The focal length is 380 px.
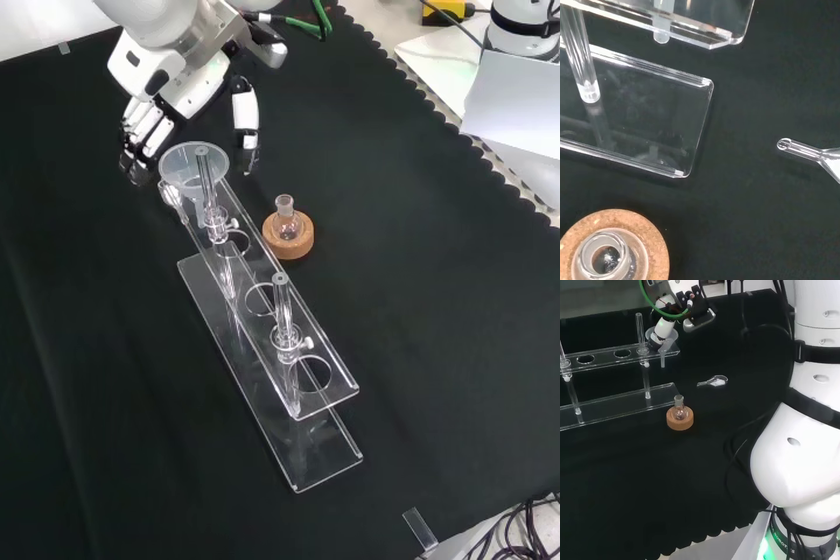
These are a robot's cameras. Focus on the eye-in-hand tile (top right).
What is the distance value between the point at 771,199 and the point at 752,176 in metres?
0.03

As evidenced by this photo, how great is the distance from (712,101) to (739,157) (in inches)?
2.22

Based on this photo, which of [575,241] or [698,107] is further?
[698,107]

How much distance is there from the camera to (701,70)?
35.3 cm

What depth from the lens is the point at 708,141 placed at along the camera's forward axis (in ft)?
1.08

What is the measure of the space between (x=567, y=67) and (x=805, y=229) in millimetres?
244

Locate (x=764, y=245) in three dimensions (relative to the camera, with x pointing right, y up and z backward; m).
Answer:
(0.051, -0.084, -0.304)

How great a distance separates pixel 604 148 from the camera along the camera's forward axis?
1.025ft

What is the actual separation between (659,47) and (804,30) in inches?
5.79

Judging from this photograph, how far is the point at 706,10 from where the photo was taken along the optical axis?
15.9 cm

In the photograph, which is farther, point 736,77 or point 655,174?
point 736,77

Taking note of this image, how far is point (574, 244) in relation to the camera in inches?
10.53

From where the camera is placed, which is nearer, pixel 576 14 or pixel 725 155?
pixel 576 14

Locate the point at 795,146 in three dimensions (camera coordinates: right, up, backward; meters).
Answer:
(0.083, -0.005, -0.333)

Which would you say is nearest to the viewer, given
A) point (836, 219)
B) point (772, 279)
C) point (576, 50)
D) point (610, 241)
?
point (610, 241)

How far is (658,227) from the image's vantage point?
297 millimetres

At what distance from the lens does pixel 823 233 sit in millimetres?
314

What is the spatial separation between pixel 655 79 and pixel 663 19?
18.4 centimetres

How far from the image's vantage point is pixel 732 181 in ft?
1.05

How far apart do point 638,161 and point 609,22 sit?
14.0 cm

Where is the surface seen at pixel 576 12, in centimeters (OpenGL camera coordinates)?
(-7.2, 7.5, -22.4)

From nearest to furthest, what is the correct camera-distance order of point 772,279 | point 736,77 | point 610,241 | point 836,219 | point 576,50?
point 610,241, point 576,50, point 772,279, point 836,219, point 736,77

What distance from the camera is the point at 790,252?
11.99 inches
